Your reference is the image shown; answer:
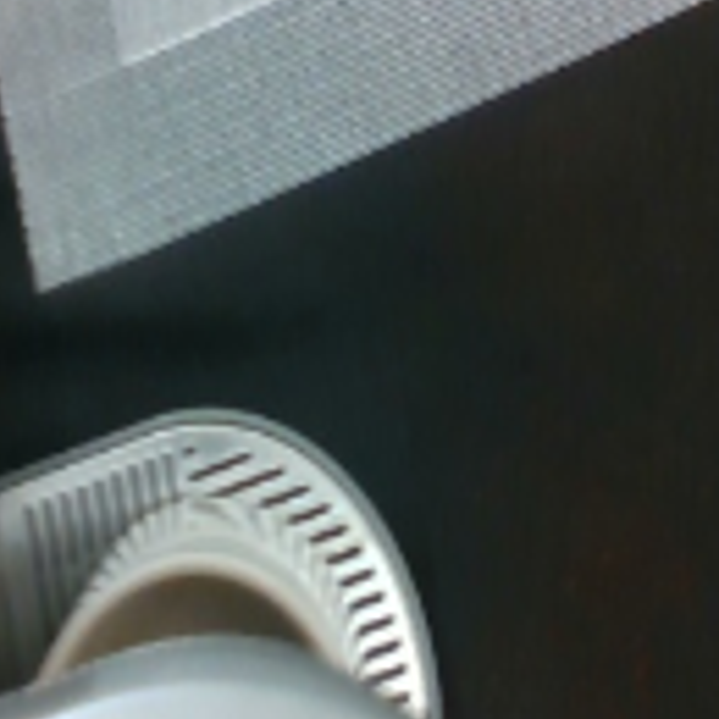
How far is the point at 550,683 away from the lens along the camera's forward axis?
46.1 centimetres

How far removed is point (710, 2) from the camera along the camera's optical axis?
46.5cm

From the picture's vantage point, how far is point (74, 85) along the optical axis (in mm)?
450

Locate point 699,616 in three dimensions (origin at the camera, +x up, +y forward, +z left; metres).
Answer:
(-0.058, 0.465, -0.114)

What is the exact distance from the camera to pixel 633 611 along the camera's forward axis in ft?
1.520

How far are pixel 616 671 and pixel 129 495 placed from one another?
168 millimetres

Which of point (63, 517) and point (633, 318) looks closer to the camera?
point (63, 517)

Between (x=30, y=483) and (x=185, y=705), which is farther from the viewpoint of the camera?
(x=30, y=483)

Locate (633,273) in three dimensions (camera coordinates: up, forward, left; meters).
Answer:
(0.019, 0.463, -0.091)

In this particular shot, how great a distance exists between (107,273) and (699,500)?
205 millimetres

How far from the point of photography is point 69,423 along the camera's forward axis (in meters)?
0.445

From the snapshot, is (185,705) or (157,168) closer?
(185,705)

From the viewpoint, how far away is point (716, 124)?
1.525 ft

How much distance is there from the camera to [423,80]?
0.459 m

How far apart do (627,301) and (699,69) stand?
0.056 metres

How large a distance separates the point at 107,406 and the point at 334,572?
0.279 feet

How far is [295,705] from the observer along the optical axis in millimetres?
166

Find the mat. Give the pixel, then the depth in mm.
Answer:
(340, 2), 457 mm
